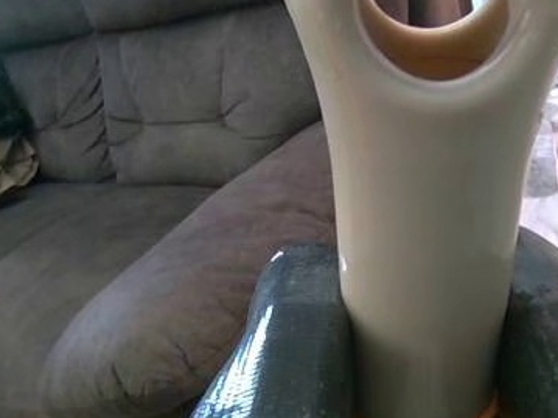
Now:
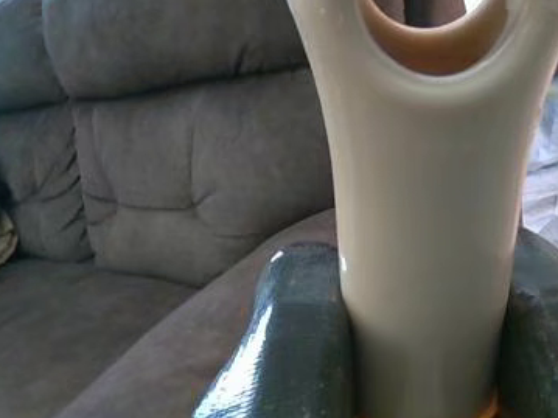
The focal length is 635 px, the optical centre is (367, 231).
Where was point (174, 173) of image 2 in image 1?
[205, 88]
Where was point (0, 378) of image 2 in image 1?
[62, 257]
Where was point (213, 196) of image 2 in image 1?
[242, 105]
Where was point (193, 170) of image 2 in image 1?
[224, 84]
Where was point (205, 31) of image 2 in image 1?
out of view
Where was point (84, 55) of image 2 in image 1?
out of view
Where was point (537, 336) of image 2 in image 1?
on the gripper
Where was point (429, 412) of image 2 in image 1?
on the gripper
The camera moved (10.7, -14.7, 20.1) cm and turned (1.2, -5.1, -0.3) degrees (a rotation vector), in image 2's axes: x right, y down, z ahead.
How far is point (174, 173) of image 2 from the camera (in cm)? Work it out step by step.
In image 1: (205, 88)
Lens distortion: small
Corrected for the turn = (205, 88) rotated by (-1.2, 5.1, 0.3) degrees = (265, 104)
Shift in x = 265 - 174 = 91 px
Pixels from centre = 265 - 367 = -102 px
Depth = (focal length · move right - pixels from centre · move ahead) / shift = (635 · 10.7 - (-102) · 20.1) / 91 = (6794.5 - (-2050.2)) / 91 = 8844.7 / 91 = 97.2 cm
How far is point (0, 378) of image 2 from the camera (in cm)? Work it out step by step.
In image 1: (62, 257)
Lens distortion: small
Corrected for the turn = (62, 257) rotated by (-1.2, 5.1, 0.3) degrees = (128, 268)
Shift in x = 128 - 0 = 128 px
Pixels from centre = 128 - 367 = -239 px
Depth = (focal length · move right - pixels from centre · move ahead) / shift = (635 · 10.7 - (-239) · 20.1) / 128 = (6794.5 - (-4803.9)) / 128 = 11598.4 / 128 = 90.6 cm
